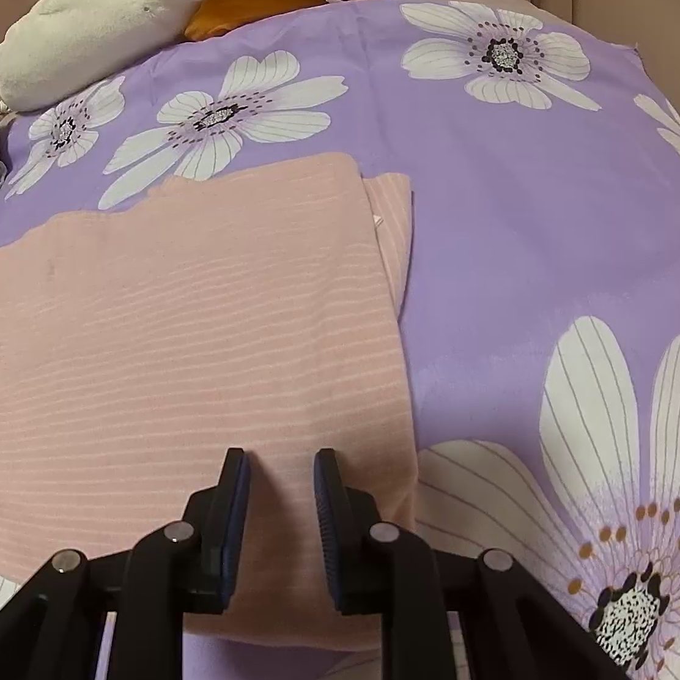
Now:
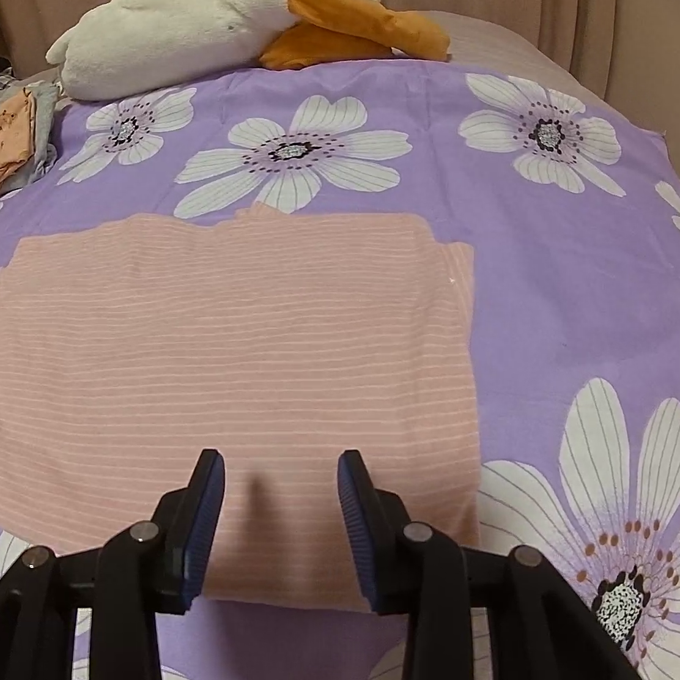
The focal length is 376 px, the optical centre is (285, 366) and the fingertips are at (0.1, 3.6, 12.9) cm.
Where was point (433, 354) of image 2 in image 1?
[343, 315]
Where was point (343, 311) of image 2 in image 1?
[240, 278]
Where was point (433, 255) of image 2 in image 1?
[354, 193]
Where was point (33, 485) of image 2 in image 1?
out of view
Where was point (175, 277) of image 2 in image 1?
[85, 272]
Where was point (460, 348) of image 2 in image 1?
[379, 301]
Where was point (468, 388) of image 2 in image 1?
[391, 353]
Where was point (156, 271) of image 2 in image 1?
[69, 270]
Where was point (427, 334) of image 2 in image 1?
[336, 289]
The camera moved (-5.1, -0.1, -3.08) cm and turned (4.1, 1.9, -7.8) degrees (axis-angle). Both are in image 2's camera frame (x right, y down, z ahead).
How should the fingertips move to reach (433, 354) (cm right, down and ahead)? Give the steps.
In image 1: (343, 315)
Lens distortion: too large to triangulate
Depth by eye ≈ 16.6 cm
Right of the camera ≈ 6.9 cm
Down from the camera ≈ -0.6 cm
From the fingertips = (right, down, depth) - fingertips = (6.9, -0.6, 16.6) - (0.1, 3.6, 12.9) = (6.8, -4.2, 3.7) cm
Between the fingers? no
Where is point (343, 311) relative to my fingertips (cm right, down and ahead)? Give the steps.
In image 1: (240, 278)
Lens distortion: small
Without the rotation = (240, 278) rotated by (-4.1, -1.9, 7.8) degrees = (239, 300)
Disparity in x = 239 - 343 = -104 px
Pixels from centre = 239 - 285 = -46 px
Depth = (focal length · move right - pixels from centre · move ahead) / disparity = (376 · (-5.1) - (-46) · (-3.08)) / (-104) = (-1917.6 - 141.68) / (-104) = -2059.28 / (-104) = 19.8 cm
Right of the camera = (x - centre x) · depth / focal length = (343 - 285) · 19.8 / 376 = 3.1 cm
Down from the camera = (y - centre y) · depth / focal length = (311 - 366) · 19.8 / 376 = -2.9 cm
From the fingertips = (right, down, depth) - fingertips = (3.1, -2.9, 19.8) - (0.1, 3.6, 12.9) = (3.0, -6.5, 6.9) cm
Between the fingers? no
